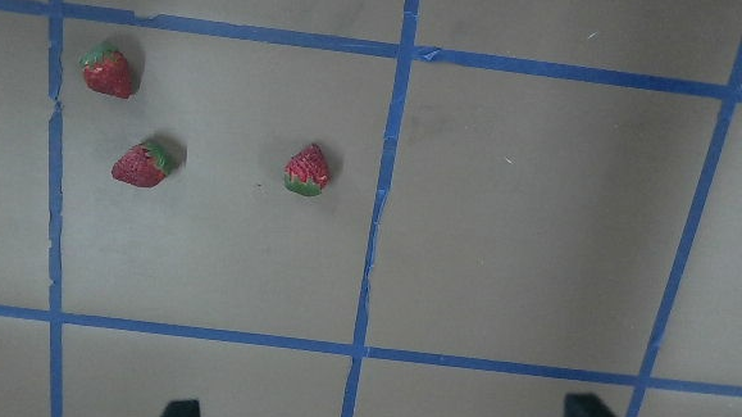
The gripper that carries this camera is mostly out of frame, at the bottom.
What's the camera depth reading for the gripped strawberry at pixel (x=105, y=66) (millimeters)? Number only.

390

Tell me the sideways offset of the gripped strawberry at pixel (x=105, y=66) relative to the end effector. Report lengths in millimeters. Number only. Use signs: + is right.

-164

I'd like to know the vertical offset, gripper frame, from my fingers' line to the gripped strawberry at pixel (x=105, y=66). Report lengths in millimeters. Number only. Positive means up.

+119

